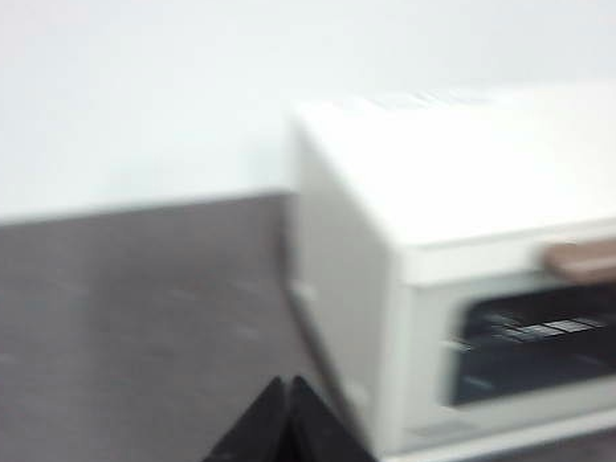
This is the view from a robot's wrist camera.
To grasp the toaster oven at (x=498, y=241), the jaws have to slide right.
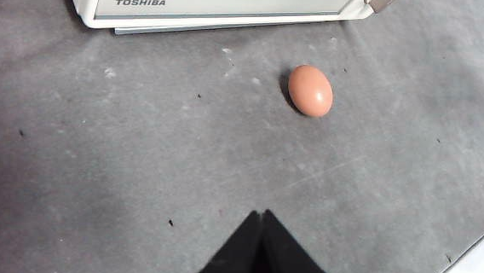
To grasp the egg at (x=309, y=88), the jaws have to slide right.
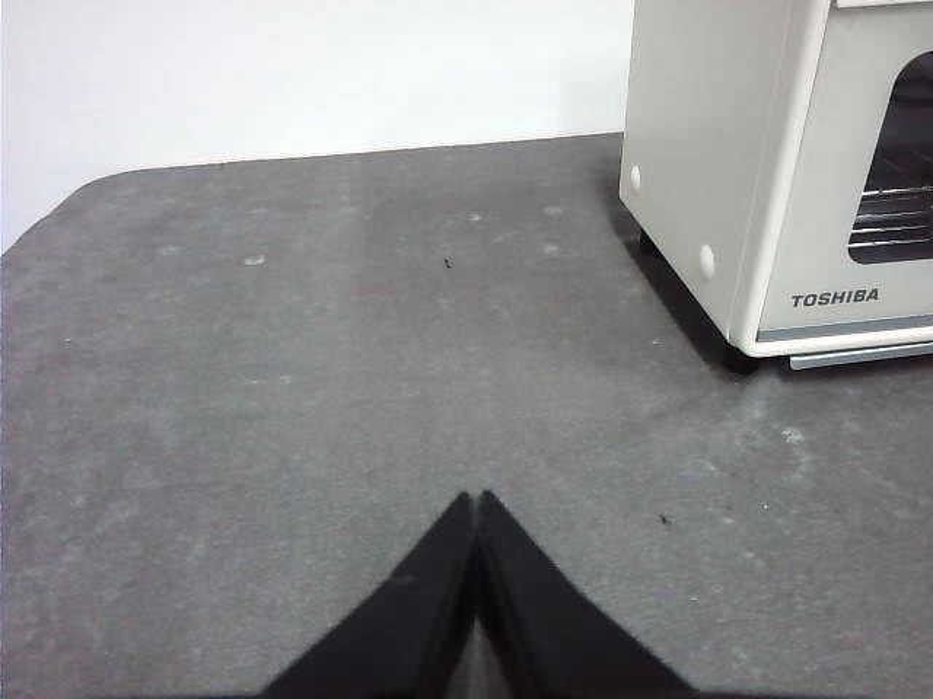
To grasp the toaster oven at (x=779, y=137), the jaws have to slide right.
